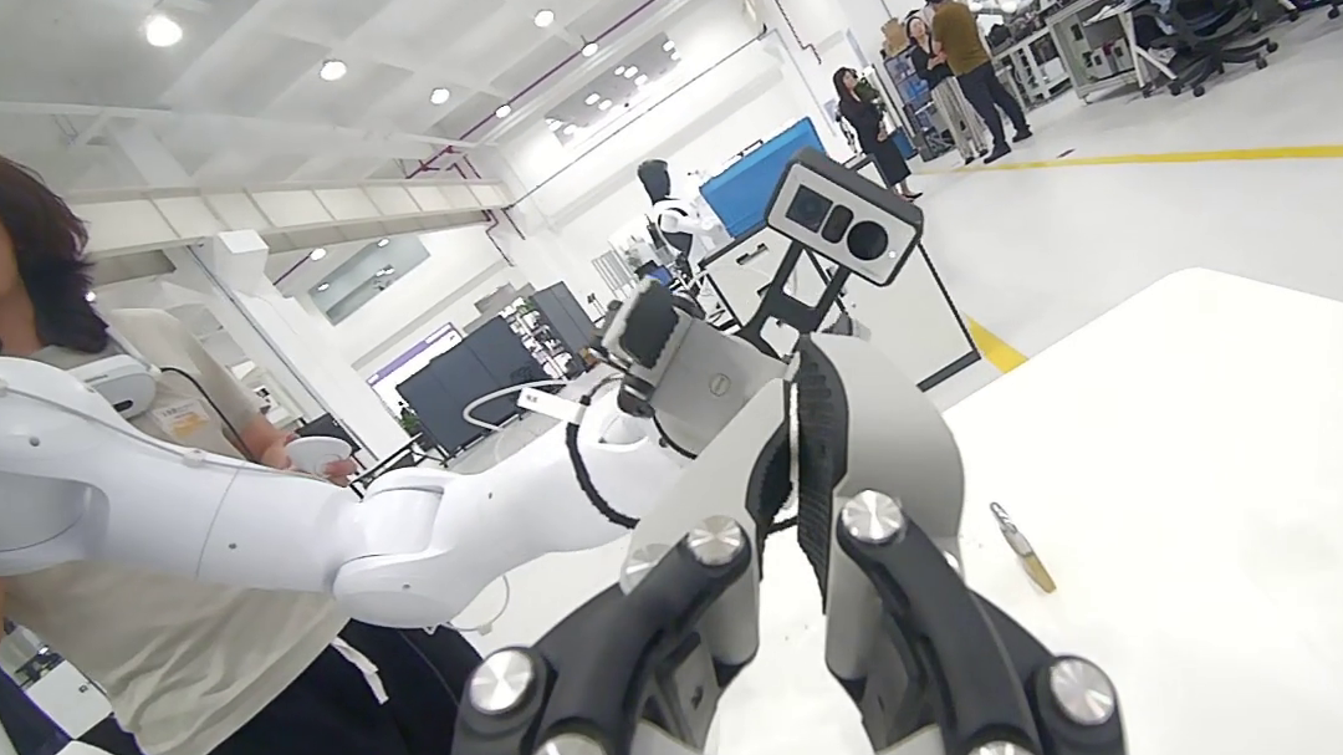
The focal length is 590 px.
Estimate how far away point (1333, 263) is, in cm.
154.9
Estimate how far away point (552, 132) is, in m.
6.384
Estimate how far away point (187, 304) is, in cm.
465.1
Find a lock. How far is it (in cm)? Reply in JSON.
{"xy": [1025, 547], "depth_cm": 40.1}
